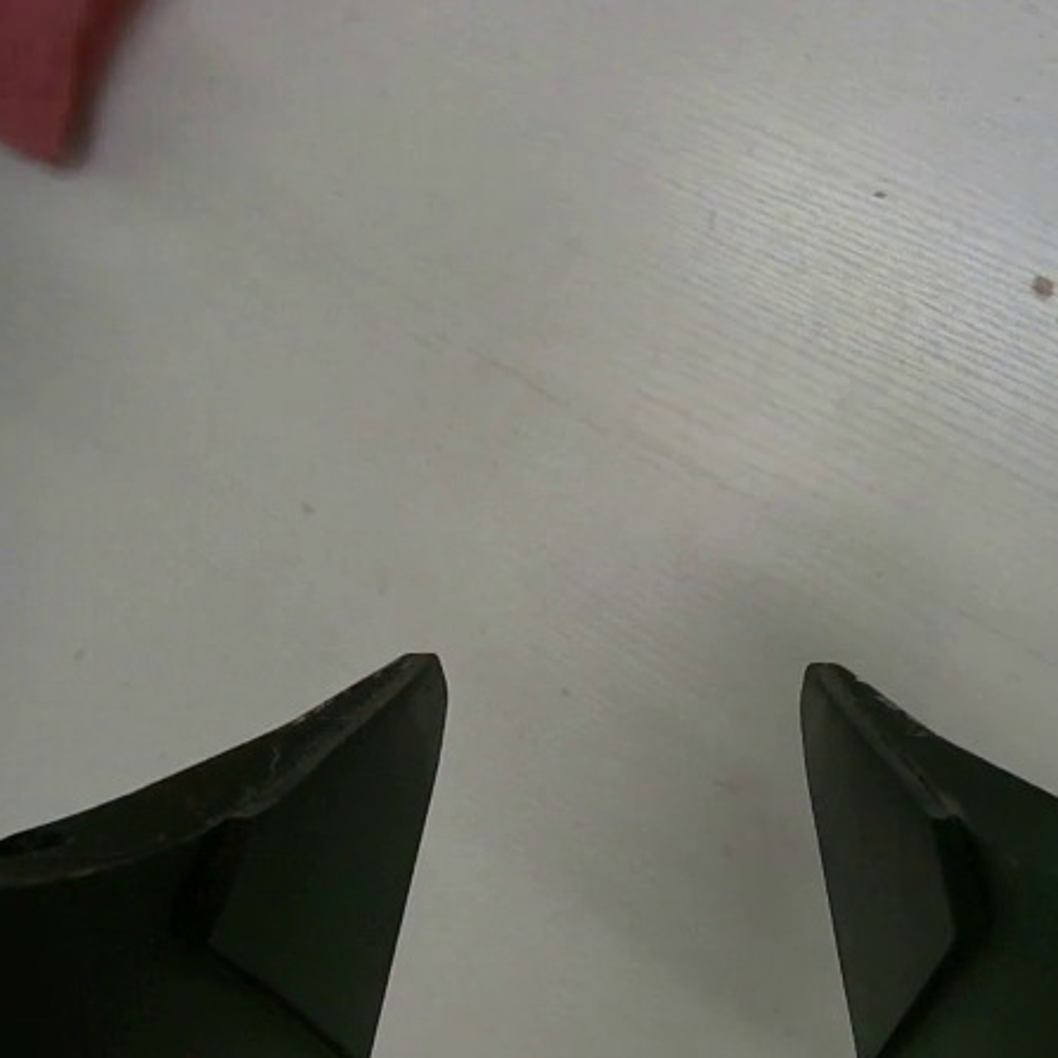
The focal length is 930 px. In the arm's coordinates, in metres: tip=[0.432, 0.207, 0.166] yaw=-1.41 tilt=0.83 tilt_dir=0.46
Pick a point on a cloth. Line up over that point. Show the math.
Cloth: at (10, 65)
Going straight down, the gripper lands at: (784, 591)
Gap right in the picture: about -0.279 m
Gap up in the picture: about 0.181 m
Picture right, in the arm's axes = (cos(yaw), sin(yaw)) = (cos(-1.41), sin(-1.41)) = (0.160, -0.987)
Picture up, in the arm's axes = (-sin(yaw), cos(yaw)) = (0.987, 0.160)
Move = gap right * picture right + gap up * picture up = -0.279 * (0.160, -0.987) + 0.181 * (0.987, 0.160) = (0.134, 0.304) m
Target = tip + move = (0.432, 0.207) + (0.134, 0.304) = (0.566, 0.511) m
Length of the move = sqrt(0.134^2 + 0.304^2) = 0.332 m
Lined up before moving (within 0.02 m)? 0.332 >= 0.02, so no
